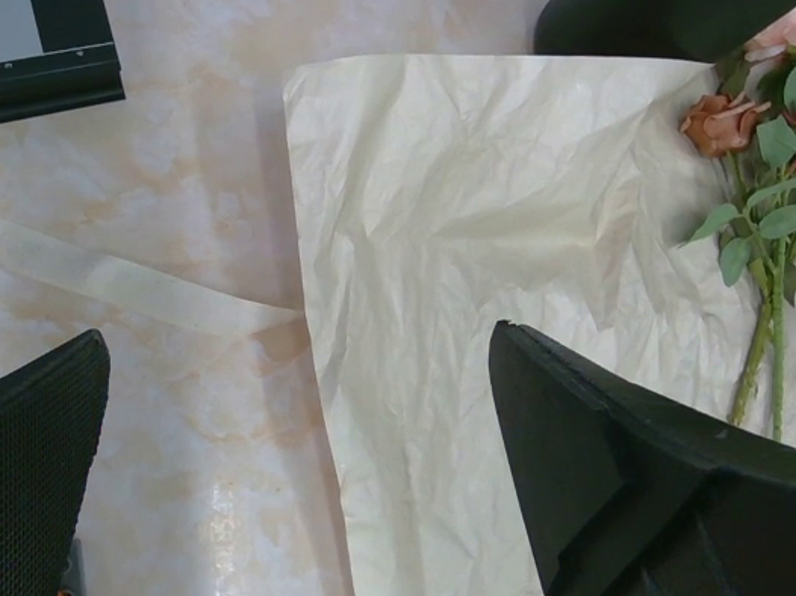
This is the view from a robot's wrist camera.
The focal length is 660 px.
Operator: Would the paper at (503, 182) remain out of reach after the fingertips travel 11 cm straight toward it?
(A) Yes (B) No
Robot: A
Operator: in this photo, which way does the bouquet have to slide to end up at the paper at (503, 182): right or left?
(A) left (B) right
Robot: A
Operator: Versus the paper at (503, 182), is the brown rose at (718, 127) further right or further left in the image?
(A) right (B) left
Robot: A
